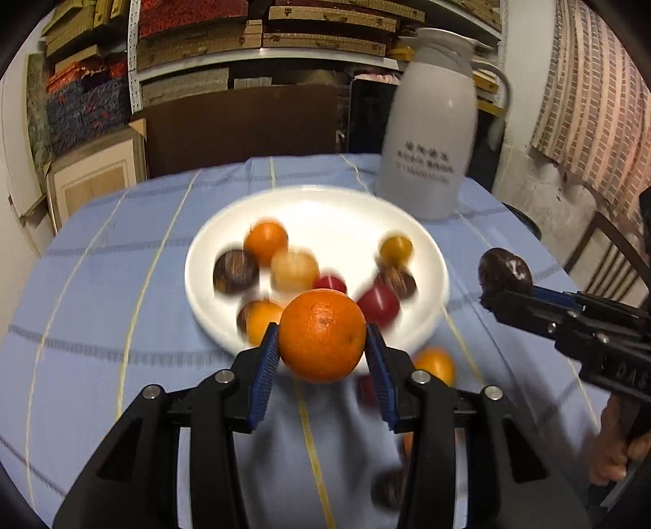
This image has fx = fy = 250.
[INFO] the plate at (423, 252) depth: 26 cm.
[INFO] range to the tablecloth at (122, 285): 23 cm.
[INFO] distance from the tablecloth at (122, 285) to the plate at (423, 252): 35 cm.
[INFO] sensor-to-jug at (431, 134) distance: 28 cm.
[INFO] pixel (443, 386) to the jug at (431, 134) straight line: 32 cm.
